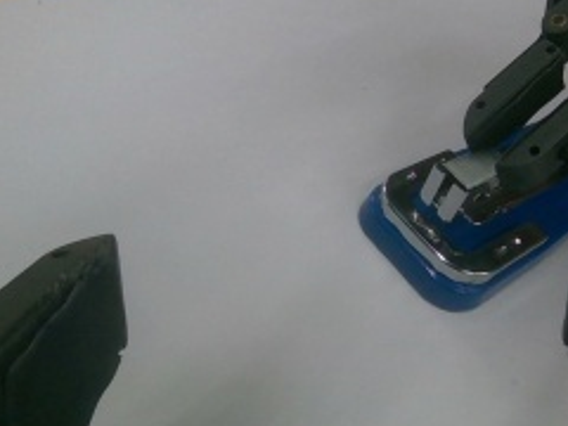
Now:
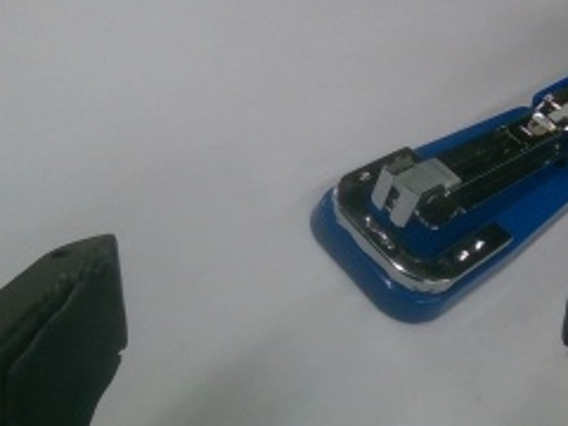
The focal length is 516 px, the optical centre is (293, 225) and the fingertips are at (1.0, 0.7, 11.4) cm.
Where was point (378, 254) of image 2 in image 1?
[424, 247]
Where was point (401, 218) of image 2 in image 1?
[447, 214]
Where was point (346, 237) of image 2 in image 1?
[394, 231]
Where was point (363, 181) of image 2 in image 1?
[410, 179]
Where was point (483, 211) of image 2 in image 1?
[521, 211]
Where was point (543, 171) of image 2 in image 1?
out of view
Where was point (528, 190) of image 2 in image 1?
[563, 193]
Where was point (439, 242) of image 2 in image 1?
[480, 237]
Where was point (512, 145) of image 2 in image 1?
[547, 150]
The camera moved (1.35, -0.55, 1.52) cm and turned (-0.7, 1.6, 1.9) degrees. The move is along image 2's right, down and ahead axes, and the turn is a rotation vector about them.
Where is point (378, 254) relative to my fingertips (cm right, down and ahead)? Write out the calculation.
In image 1: (424, 247)
Lens distortion: small
With the camera's turn undone = (424, 247) rotated by (0.7, -1.6, -1.9) degrees = (409, 236)
Shift in x = 409 - 378 = 31 px
Pixels from centre = 409 - 293 = 116 px
Depth = (focal length * move right - pixels from centre * move ahead) / shift = (516 * 1.35 - 116 * 1.52) / 31 = (696.6 - 176.32) / 31 = 520.28 / 31 = 16.8 cm
Right of the camera = (x - centre x) * depth / focal length = (378 - 293) * 16.8 / 516 = 2.8 cm
Down from the camera = (y - centre y) * depth / focal length = (254 - 225) * 16.8 / 516 = 0.9 cm
From the fingertips = (right, down, depth) - fingertips = (2.8, 0.9, 16.8) - (1.0, 0.7, 11.4) = (1.8, 0.2, 5.4) cm
Would the fingertips close on that exact spot? no
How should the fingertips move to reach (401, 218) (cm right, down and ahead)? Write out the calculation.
In image 1: (447, 214)
Lens distortion: small
With the camera's turn undone = (447, 214) rotated by (0.7, -1.6, -1.9) degrees = (431, 203)
Shift in x = 431 - 401 = 30 px
Pixels from centre = 431 - 293 = 138 px
Depth = (focal length * move right - pixels from centre * move ahead) / shift = (516 * 1.35 - 138 * 1.52) / 30 = (696.6 - 209.76) / 30 = 486.84 / 30 = 16.2 cm
Right of the camera = (x - centre x) * depth / focal length = (401 - 293) * 16.2 / 516 = 3.4 cm
Down from the camera = (y - centre y) * depth / focal length = (218 - 225) * 16.2 / 516 = -0.2 cm
From the fingertips = (right, down, depth) - fingertips = (3.4, -0.2, 16.2) - (1.0, 0.7, 11.4) = (2.4, -0.9, 4.8) cm
Would the fingertips close on that exact spot? no
